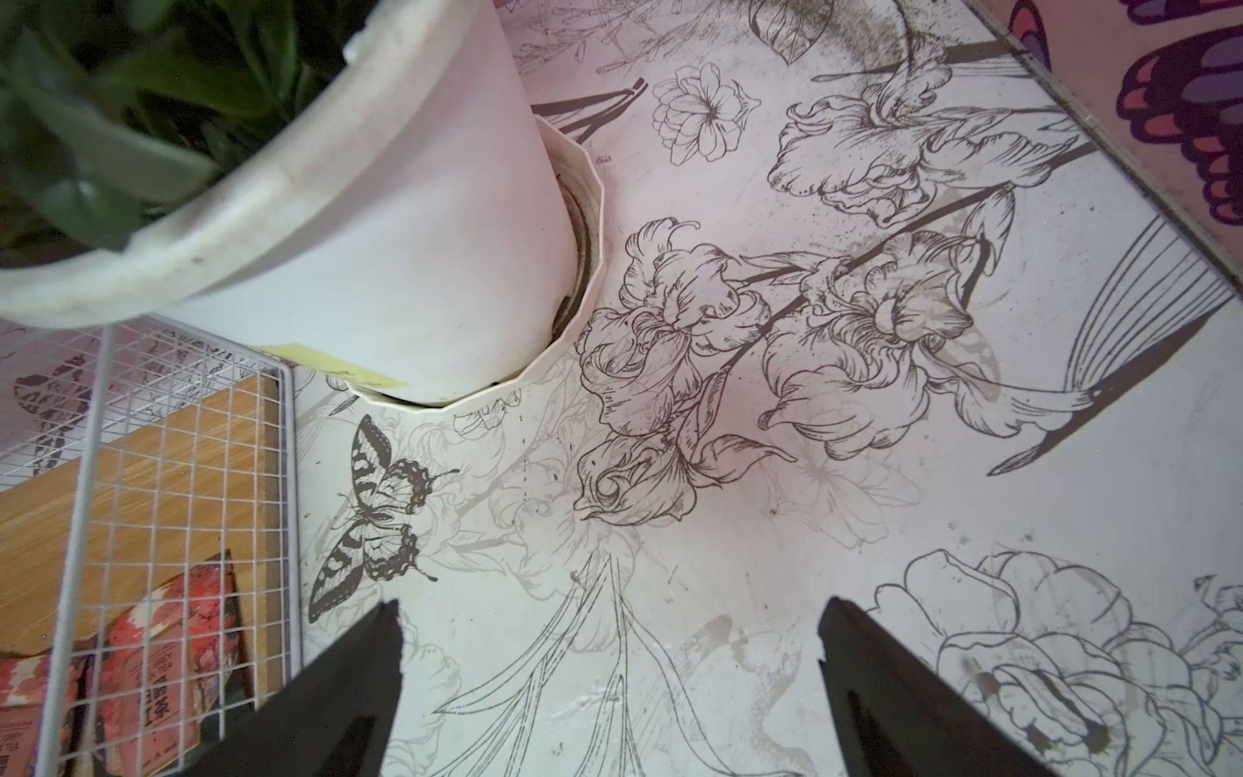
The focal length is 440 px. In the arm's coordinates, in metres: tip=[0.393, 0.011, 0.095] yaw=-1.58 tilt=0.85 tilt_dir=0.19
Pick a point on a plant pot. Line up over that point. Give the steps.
Plant pot: at (377, 270)
Spot straight below the gripper: (660, 599)
Offset right in the image ≈ -0.061 m
Offset up in the image ≈ 0.081 m
Image right, in the arm's axes = (cos(yaw), sin(yaw)) = (cos(-1.58), sin(-1.58)) = (-0.009, -1.000)
Image up, in the arm's axes = (-sin(yaw), cos(yaw)) = (1.000, -0.009)
Move = offset right × image right + offset up × image up = -0.061 × (-0.009, -1.000) + 0.081 × (1.000, -0.009) = (0.082, 0.060) m
New position = tip + move = (0.393, 0.011) + (0.082, 0.060) = (0.475, 0.071) m
Length of the move = √(0.082² + 0.060²) = 0.102 m
Already lined up (within 0.02 m)? 0.102 ≥ 0.02, so no
